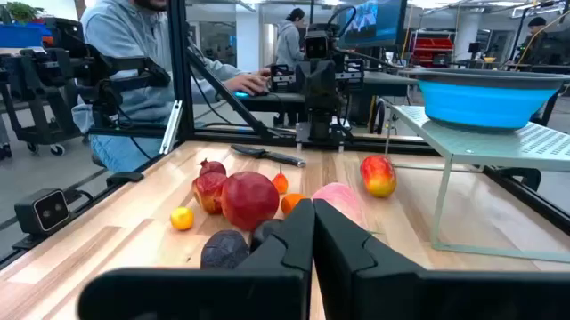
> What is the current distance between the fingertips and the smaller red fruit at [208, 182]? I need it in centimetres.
I'd put it at 35 cm.
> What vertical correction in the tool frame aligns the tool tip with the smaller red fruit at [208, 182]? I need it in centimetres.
It's 12 cm down in the gripper's frame.
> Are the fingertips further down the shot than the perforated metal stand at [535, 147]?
Yes.
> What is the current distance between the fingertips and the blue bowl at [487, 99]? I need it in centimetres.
I'd put it at 38 cm.
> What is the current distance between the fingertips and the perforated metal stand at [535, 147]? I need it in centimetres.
I'd put it at 40 cm.
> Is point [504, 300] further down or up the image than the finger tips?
In the image, point [504, 300] appears further down.
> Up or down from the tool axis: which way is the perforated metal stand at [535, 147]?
Shift down.
